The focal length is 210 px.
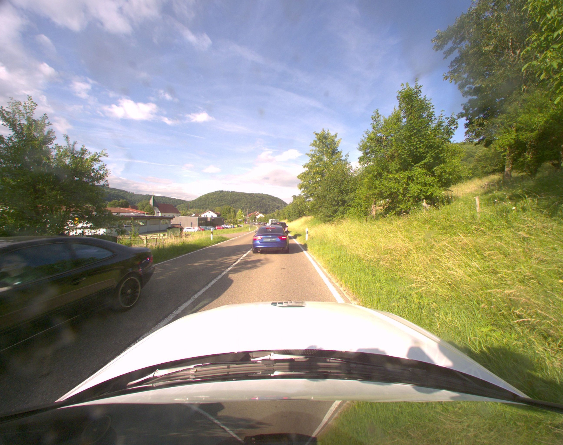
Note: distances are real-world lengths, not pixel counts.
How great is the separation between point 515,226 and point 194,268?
8.88m

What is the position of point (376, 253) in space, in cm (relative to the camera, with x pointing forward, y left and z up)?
(683, -295, -104)

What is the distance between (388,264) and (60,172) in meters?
10.0

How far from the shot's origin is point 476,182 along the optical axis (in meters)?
20.6

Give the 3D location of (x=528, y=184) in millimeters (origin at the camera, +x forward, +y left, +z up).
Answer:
(10634, -12274, 1853)

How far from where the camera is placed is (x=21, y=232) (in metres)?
5.80

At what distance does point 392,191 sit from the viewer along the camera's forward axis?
1083cm

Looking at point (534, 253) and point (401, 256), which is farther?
point (401, 256)

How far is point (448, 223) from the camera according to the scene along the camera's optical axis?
736 cm

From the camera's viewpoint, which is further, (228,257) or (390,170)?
(390,170)

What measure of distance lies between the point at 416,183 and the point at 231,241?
45.1 ft

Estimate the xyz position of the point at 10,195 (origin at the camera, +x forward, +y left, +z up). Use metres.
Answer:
(5.80, 7.57, 0.71)

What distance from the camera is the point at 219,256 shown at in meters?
9.72

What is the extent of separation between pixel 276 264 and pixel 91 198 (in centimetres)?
666

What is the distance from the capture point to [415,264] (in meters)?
5.20

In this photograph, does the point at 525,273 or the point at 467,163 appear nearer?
the point at 525,273

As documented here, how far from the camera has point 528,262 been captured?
4.04 meters

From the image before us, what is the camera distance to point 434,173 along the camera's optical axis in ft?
37.6

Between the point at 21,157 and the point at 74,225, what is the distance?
302cm

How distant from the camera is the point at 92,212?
320 inches

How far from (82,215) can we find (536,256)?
1229 cm

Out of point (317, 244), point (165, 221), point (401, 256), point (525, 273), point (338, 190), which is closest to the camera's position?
point (525, 273)

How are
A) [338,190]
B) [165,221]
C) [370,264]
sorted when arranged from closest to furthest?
[370,264], [338,190], [165,221]
